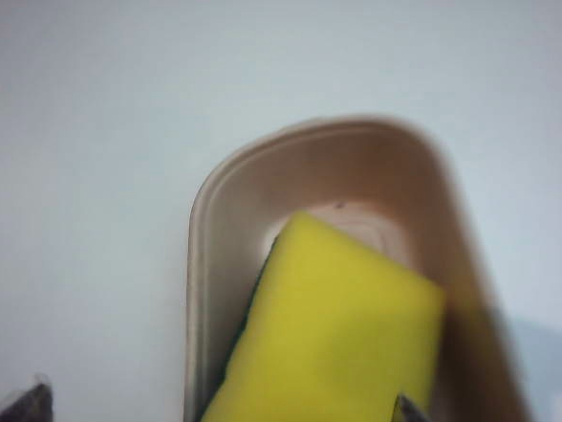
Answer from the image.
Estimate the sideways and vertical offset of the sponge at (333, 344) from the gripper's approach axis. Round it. 0.03 m right; 0.03 m down
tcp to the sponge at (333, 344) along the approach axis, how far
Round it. 0.05 m
